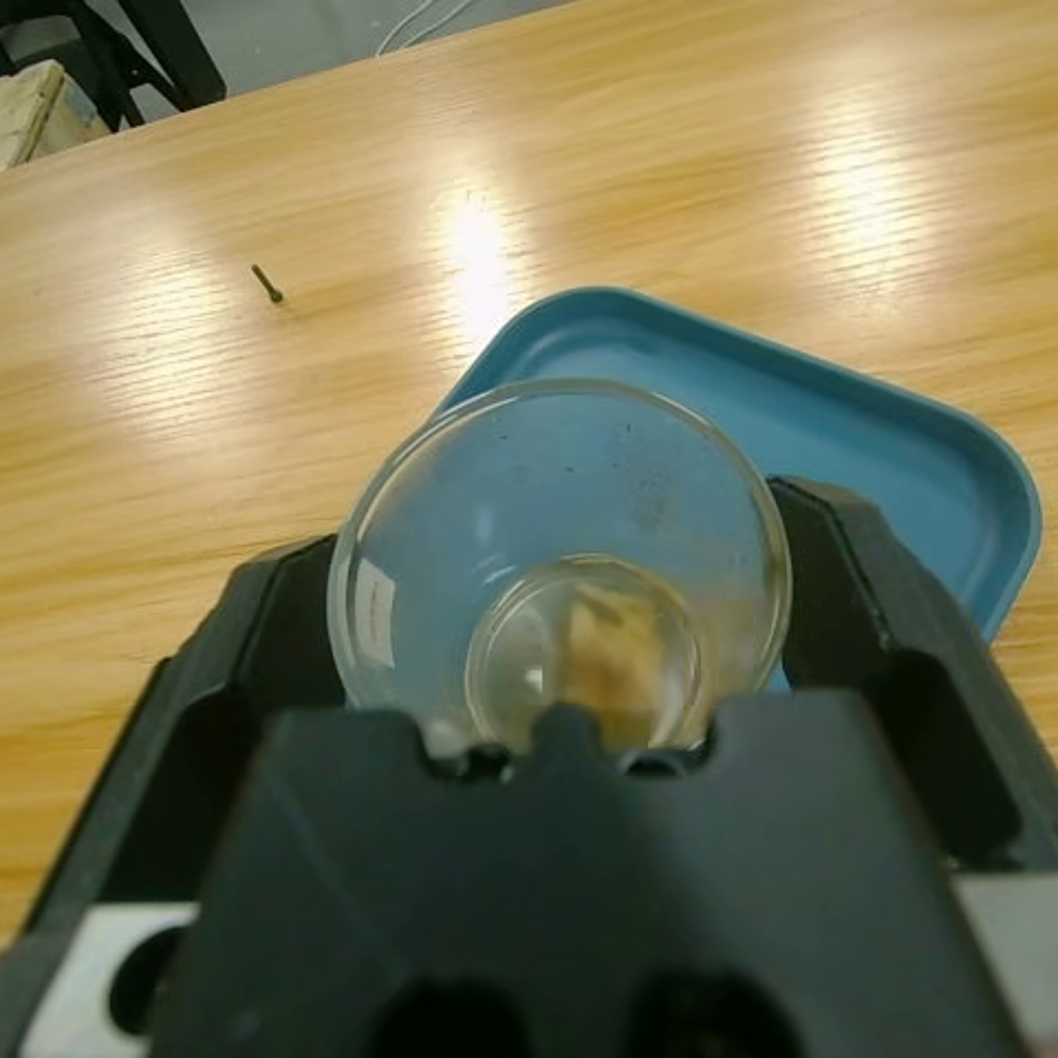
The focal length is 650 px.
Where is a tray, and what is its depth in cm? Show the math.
Position in the image: (951, 486)
Edges: (505, 328), (1036, 550)
Size in pixels = sqrt((1036 - 505)**2 + (550 - 328)**2) = 576 px
Real size ~ 17.0 cm
Depth = focal length * real size / size in pixels = 650 * 17.0 / 576 = 19.2 cm
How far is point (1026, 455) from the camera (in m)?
0.18
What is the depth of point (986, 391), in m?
0.19
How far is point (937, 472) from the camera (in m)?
0.18
